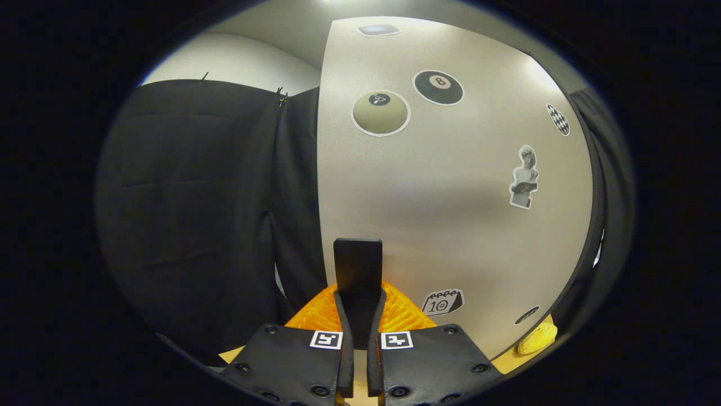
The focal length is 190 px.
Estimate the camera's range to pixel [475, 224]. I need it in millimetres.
about 115 millimetres

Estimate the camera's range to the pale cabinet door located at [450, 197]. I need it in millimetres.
about 115 millimetres

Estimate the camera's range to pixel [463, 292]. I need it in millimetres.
about 127 millimetres

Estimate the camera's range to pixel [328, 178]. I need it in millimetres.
about 124 millimetres

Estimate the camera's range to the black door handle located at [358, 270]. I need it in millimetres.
about 101 millimetres

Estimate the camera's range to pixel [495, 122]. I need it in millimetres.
about 98 millimetres

